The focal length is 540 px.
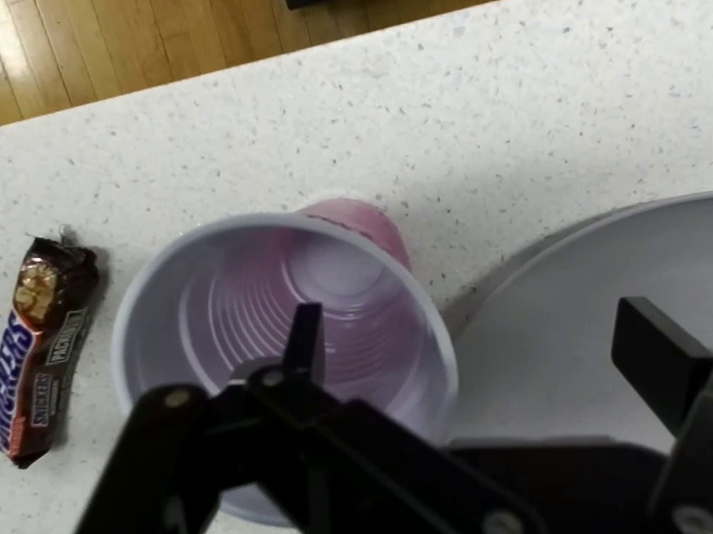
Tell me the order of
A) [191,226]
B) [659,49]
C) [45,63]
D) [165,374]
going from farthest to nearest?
[45,63]
[191,226]
[659,49]
[165,374]

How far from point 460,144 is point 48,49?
3.874 feet

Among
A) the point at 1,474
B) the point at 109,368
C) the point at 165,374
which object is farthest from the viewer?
the point at 1,474

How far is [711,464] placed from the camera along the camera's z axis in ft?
0.254

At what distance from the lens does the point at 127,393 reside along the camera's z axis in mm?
151

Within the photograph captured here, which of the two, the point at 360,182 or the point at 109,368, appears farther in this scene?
the point at 109,368

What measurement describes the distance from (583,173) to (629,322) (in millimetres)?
100

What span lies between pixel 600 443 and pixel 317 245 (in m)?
0.177

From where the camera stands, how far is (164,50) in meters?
1.083

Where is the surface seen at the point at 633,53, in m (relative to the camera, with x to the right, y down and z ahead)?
(0.111, -0.086, 0.214)

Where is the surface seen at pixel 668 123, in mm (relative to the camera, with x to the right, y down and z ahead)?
(129, -59, 220)

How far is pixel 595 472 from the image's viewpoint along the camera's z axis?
8.6cm

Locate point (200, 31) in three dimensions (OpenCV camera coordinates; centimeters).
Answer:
(-30.6, -46.2, 106.3)

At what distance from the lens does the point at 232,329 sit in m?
0.199

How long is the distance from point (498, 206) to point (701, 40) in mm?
100

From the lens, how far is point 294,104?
0.238 meters

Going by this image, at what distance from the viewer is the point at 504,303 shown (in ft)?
0.807

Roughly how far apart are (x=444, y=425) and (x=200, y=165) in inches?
6.66

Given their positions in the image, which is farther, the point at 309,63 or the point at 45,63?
the point at 45,63

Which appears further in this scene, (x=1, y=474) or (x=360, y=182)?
(x=1, y=474)

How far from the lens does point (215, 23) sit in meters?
1.055

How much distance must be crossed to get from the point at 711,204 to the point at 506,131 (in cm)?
8.9

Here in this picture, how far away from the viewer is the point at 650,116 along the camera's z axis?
22.1 cm
